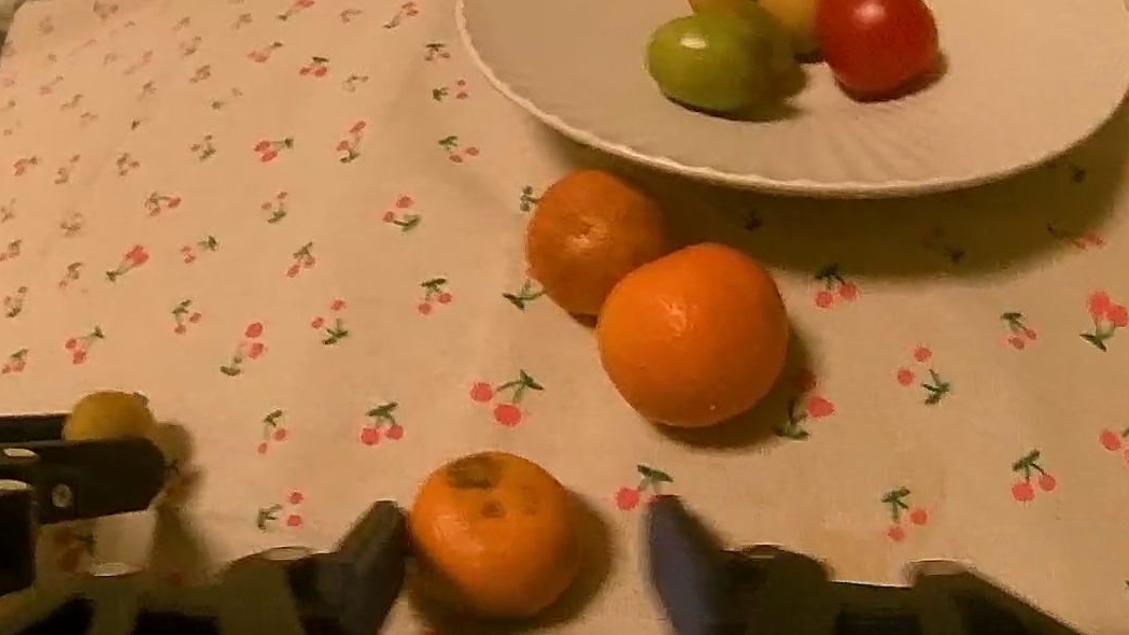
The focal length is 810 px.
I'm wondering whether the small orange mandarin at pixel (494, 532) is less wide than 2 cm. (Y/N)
N.
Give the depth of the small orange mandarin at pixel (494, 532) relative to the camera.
14.8 cm.
